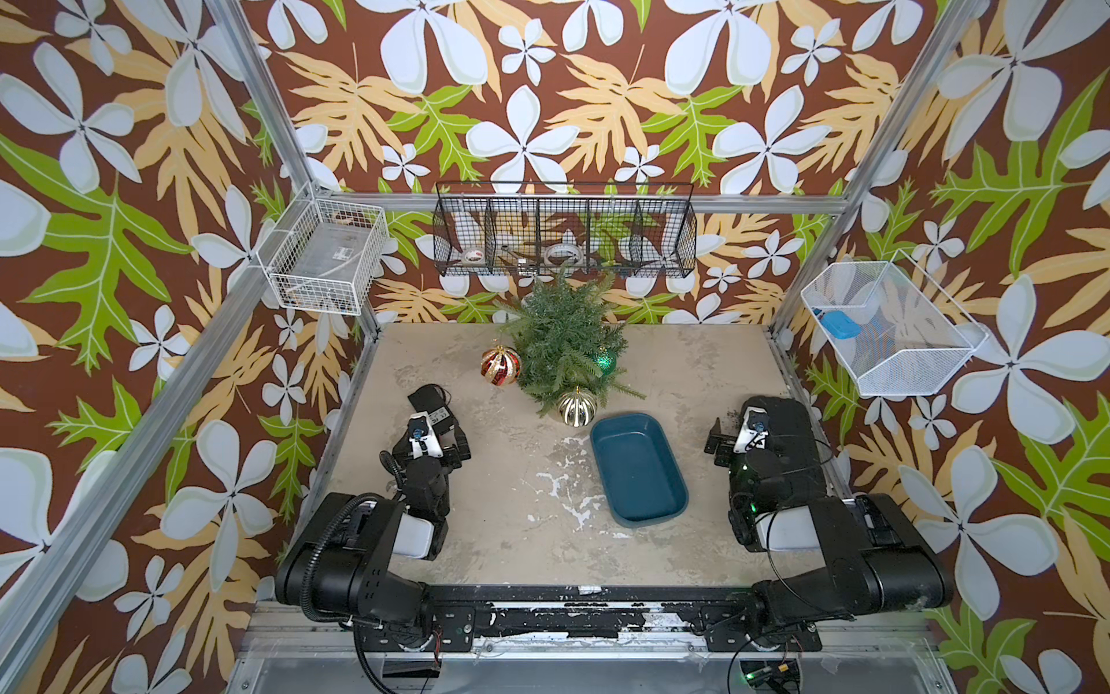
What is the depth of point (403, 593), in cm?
61.0
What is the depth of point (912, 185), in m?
0.806
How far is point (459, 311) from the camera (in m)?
1.237
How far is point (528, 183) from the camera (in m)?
0.936
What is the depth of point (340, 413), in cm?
110.8
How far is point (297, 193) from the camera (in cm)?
90.8
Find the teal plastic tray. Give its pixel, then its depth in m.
(640, 475), 0.947 m
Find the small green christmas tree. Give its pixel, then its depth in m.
(568, 343), 0.831 m
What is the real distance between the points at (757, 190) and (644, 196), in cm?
25.3
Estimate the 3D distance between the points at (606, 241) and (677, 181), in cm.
19.8
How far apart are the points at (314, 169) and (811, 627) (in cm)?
132.6
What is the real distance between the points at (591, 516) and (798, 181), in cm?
86.0
